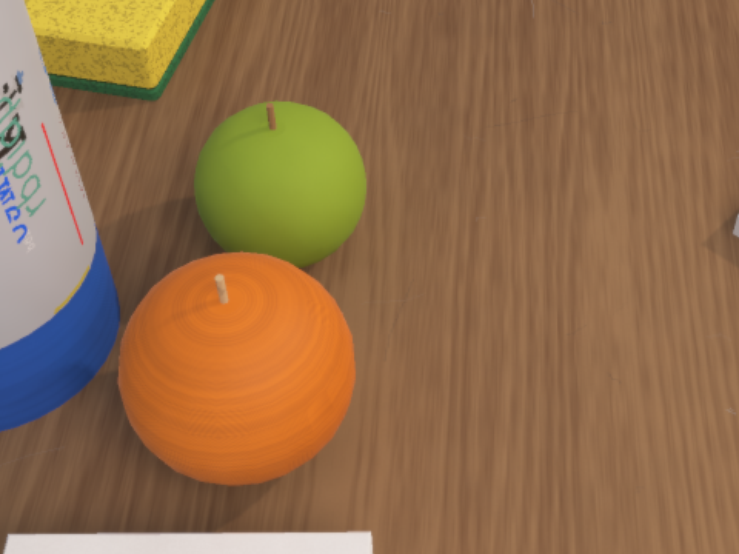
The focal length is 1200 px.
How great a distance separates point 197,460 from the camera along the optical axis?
0.351 metres

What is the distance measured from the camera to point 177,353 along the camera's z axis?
0.344 meters

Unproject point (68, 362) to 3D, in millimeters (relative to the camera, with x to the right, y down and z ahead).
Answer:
(-98, 28, 401)

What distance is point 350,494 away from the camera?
382mm

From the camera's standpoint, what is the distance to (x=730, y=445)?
1.269 feet

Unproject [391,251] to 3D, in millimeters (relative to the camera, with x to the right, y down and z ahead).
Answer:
(8, -9, 447)

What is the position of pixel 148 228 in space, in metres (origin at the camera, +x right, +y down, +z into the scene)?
(-0.083, -0.018, 0.460)

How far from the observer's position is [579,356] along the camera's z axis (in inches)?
16.25

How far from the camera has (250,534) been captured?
35.0 cm

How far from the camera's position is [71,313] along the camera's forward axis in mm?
391

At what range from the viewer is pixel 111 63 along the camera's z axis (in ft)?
1.624

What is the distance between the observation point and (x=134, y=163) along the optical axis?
1.585ft
